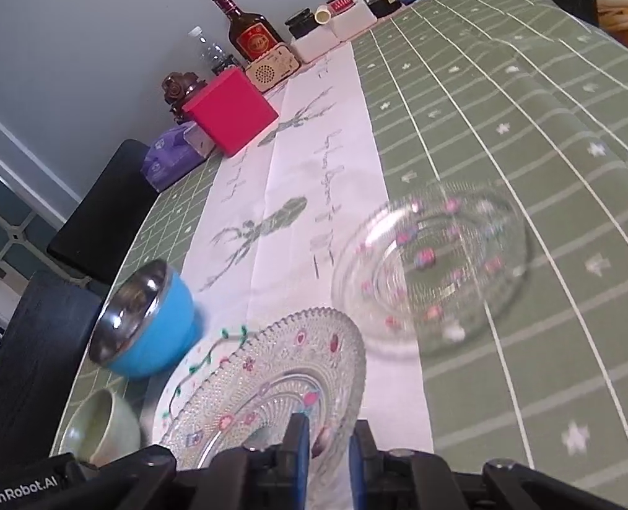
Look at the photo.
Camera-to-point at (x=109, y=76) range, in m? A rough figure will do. about 1.07m
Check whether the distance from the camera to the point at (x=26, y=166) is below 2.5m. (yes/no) yes
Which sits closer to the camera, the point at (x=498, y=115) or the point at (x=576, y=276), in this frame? the point at (x=576, y=276)
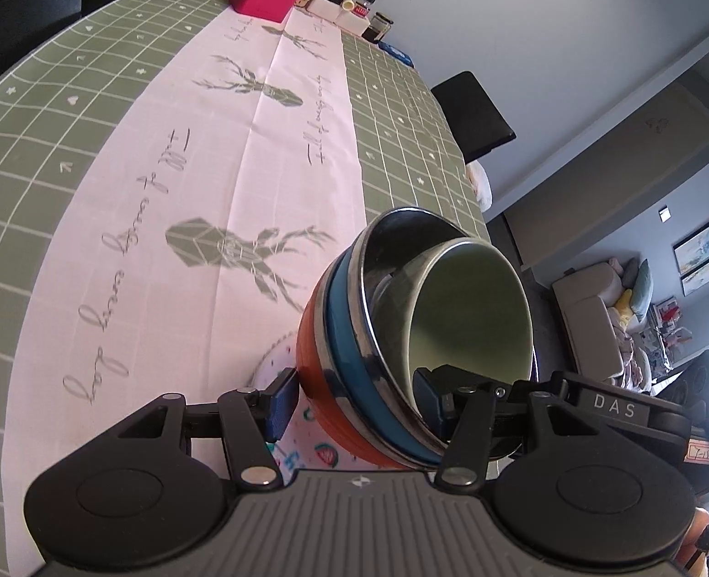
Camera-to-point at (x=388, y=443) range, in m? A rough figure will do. about 0.12m
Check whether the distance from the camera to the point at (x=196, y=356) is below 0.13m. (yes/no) no
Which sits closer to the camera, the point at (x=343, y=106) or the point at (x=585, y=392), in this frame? the point at (x=585, y=392)
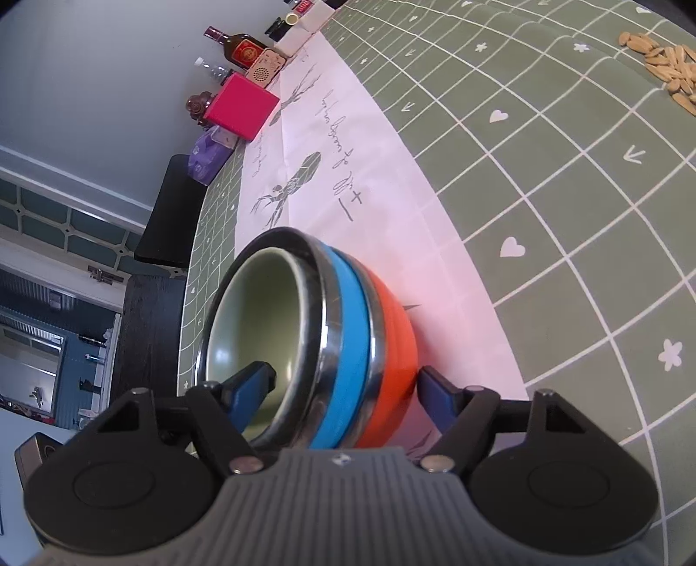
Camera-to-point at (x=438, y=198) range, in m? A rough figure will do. about 0.21m
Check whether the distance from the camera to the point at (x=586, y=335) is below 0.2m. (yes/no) yes
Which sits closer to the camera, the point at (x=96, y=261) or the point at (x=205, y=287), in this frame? the point at (x=205, y=287)
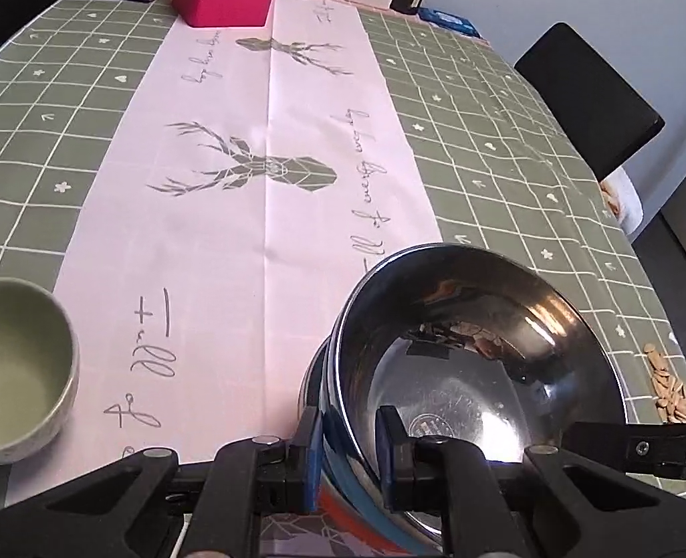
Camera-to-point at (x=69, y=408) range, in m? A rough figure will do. about 0.20m
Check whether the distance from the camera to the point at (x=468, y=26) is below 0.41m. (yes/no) no
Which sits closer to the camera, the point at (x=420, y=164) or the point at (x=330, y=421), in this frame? the point at (x=330, y=421)
